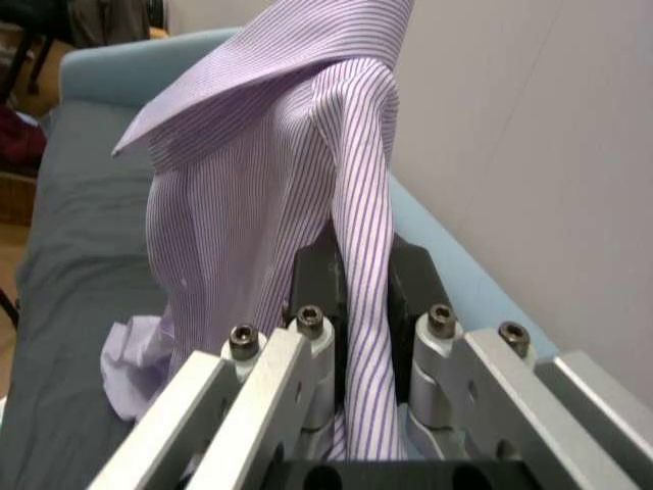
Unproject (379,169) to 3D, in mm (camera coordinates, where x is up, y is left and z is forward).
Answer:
(21, -20, 122)

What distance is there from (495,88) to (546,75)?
77 mm

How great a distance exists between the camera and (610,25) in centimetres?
42.7

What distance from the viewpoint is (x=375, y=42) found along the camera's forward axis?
144mm

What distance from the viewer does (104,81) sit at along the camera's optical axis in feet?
3.932

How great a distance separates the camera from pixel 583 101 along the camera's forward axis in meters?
0.452

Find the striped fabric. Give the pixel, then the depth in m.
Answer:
(306, 164), 0.143 m

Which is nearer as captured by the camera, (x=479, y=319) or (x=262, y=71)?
(x=262, y=71)

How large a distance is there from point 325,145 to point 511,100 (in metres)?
0.517

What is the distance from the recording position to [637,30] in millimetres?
406

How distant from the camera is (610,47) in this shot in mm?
427

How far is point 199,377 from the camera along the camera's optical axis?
0.248 feet

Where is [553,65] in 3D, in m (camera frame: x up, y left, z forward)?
(0.199, -0.336, 0.482)

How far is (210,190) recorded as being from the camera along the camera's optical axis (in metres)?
0.186

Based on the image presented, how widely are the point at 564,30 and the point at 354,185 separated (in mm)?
529

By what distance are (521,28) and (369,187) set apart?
551 mm

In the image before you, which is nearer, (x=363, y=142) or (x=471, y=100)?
(x=363, y=142)
